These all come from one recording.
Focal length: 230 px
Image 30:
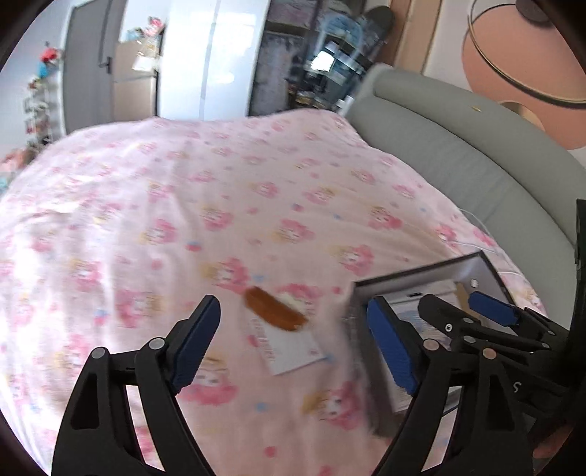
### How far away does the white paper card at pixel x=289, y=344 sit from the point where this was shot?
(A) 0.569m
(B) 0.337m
(B) 0.337m

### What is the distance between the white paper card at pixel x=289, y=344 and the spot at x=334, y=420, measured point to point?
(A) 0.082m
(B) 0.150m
(B) 0.150m

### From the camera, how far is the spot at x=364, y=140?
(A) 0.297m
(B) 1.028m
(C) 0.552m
(B) 1.028m

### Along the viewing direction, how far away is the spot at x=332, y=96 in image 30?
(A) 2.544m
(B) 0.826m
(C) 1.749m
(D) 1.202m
(C) 1.749m

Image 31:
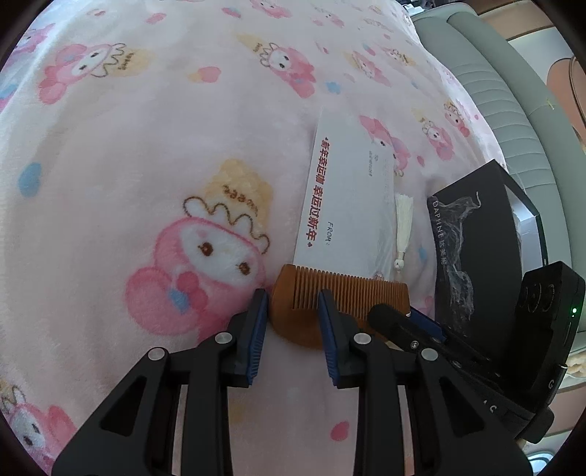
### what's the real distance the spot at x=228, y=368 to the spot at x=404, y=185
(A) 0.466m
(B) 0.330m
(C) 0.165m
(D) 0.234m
(D) 0.234m

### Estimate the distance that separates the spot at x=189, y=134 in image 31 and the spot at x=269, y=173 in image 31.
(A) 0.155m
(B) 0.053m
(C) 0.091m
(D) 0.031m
(B) 0.053m

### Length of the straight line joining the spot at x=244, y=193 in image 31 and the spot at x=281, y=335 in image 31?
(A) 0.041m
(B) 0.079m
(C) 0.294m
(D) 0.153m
(B) 0.079m

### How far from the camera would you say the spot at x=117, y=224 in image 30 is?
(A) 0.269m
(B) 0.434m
(B) 0.434m

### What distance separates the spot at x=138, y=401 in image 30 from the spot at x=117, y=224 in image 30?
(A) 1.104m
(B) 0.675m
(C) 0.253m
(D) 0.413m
(D) 0.413m

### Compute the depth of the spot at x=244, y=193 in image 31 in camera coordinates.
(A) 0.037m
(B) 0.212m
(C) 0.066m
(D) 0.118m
(D) 0.118m

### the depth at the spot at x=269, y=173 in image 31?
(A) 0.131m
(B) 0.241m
(A) 0.131m

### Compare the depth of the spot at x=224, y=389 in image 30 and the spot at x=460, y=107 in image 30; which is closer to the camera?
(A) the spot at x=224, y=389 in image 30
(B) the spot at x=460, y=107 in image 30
(A) the spot at x=224, y=389 in image 30

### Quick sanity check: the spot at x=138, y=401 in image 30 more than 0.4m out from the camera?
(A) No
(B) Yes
(A) No

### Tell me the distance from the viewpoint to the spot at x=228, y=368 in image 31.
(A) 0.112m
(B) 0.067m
(B) 0.067m

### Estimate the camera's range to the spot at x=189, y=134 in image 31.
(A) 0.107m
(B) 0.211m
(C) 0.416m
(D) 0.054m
(A) 0.107m

